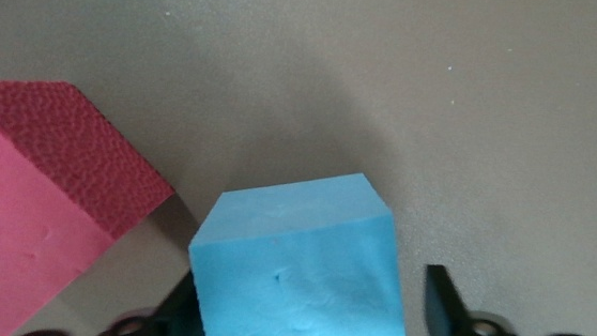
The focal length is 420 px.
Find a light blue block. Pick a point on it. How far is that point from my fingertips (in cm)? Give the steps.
Where the fingertips would meet: pixel (319, 292), depth ≈ 16.4 cm
Light blue block: pixel (293, 260), depth ≈ 12.2 cm
Ahead = object depth - fingertip depth = 12.2 - 16.4 = -4.2 cm
Right of the fingertips ≈ -0.5 cm
Down from the fingertips ≈ -2.5 cm
Straight-line distance = √(ahead² + right² + down²) = √((-4.2)² + (-0.5)² + (-2.5)²) = 4.9 cm
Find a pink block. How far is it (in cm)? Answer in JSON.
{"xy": [77, 185], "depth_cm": 12.0}
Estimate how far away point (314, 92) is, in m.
0.177
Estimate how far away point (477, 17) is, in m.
0.181
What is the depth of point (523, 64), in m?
0.186
